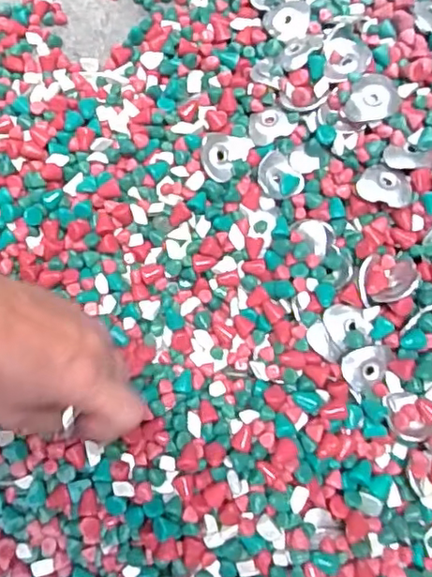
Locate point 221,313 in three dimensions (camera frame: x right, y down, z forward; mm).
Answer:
(4, 18, 429)

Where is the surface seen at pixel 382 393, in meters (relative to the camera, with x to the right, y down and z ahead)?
(0.110, 0.068, 0.396)

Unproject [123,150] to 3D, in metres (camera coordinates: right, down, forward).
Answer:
(-0.070, -0.104, 0.425)

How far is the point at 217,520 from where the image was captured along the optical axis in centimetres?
38.4

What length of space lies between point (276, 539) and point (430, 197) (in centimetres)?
24.4

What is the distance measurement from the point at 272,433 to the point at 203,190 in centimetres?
17.3

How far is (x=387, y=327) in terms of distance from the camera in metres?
0.401

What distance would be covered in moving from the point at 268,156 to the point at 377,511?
24.8 cm

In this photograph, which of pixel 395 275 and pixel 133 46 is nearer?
pixel 395 275

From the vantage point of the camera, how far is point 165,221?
0.416 m

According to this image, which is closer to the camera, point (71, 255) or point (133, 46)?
point (71, 255)

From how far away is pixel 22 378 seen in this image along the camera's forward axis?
0.297 meters

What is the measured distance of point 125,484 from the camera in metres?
0.386

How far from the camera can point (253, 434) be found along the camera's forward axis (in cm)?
39.0

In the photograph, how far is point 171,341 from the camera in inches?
16.54

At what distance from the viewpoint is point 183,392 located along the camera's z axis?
1.331 ft

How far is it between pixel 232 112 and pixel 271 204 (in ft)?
0.254

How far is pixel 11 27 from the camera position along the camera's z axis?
1.454 feet

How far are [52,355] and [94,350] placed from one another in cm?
2.6

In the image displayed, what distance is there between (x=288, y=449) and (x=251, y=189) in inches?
7.03
